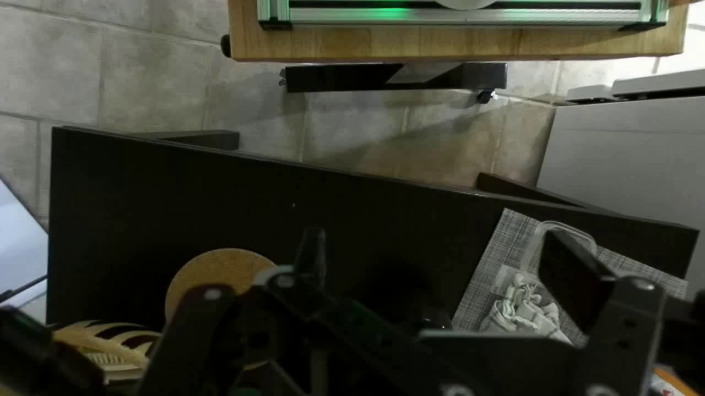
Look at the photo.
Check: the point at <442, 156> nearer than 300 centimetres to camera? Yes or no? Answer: Yes
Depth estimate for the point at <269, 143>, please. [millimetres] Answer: About 1238 millimetres.
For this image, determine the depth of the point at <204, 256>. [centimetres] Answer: Depth: 57 centimetres.
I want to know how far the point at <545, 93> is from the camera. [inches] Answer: Its depth is about 49 inches.
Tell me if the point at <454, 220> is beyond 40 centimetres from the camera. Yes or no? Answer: Yes
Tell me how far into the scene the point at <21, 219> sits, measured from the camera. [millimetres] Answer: Approximately 1185 millimetres.
